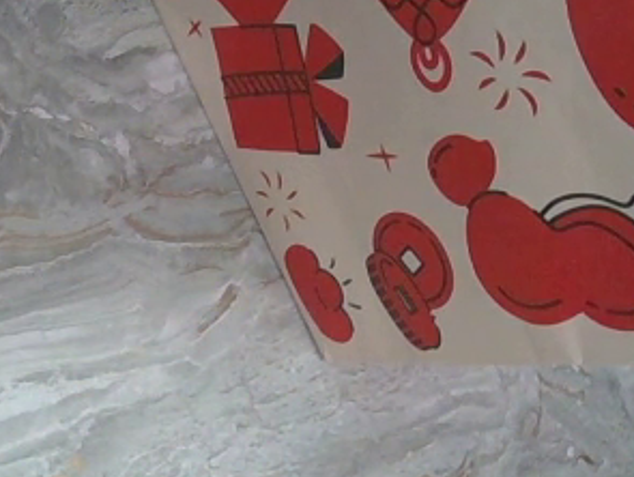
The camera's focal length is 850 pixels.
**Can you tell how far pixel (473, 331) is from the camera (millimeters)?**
277 mm

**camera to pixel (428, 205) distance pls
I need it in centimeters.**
26.5 cm

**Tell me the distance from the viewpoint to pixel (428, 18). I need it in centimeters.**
23.3 cm

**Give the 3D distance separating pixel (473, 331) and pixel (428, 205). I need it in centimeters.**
4.5 cm

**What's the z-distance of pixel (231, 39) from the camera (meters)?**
0.296 m

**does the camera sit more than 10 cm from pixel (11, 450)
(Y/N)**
Y

